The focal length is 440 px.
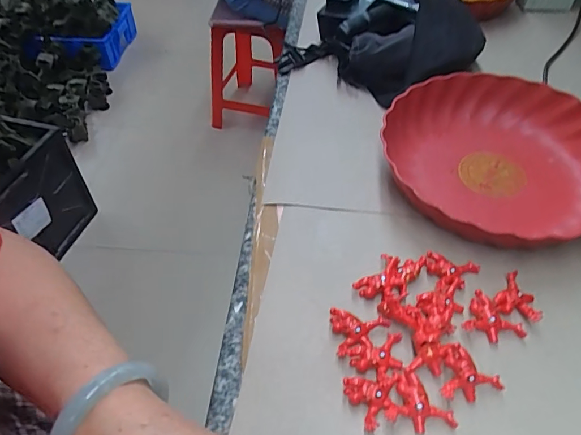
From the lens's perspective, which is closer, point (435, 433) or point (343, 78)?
point (435, 433)

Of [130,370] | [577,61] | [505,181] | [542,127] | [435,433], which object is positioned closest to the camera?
[130,370]

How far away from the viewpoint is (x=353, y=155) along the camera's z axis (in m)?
0.60

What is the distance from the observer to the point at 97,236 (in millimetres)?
1467

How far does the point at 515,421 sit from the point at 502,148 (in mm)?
329

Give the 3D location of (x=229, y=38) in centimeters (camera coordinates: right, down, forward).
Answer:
(-21.9, -64.4, 161.4)

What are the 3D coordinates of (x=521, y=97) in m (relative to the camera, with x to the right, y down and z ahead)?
(0.284, -0.147, 0.541)

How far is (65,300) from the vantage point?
0.947 ft

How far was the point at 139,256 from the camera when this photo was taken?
1431 millimetres

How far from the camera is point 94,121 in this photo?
1.97m

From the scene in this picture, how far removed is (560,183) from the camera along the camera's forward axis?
47.8 centimetres

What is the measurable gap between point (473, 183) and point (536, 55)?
0.37m

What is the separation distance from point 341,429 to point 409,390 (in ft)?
0.18

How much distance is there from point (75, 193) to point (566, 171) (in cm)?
132.0

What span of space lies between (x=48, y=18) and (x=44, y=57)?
9.30 inches

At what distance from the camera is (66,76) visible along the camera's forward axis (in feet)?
6.99

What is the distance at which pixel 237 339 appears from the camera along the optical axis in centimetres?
36.6

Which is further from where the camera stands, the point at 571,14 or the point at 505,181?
the point at 571,14

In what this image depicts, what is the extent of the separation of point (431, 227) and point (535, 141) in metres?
0.20

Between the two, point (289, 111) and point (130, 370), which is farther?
point (289, 111)

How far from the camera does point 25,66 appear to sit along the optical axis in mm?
1959

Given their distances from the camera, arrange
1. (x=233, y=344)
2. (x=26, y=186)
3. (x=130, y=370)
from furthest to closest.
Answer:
1. (x=26, y=186)
2. (x=233, y=344)
3. (x=130, y=370)

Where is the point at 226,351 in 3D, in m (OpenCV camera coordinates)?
(-0.052, 0.109, 0.360)
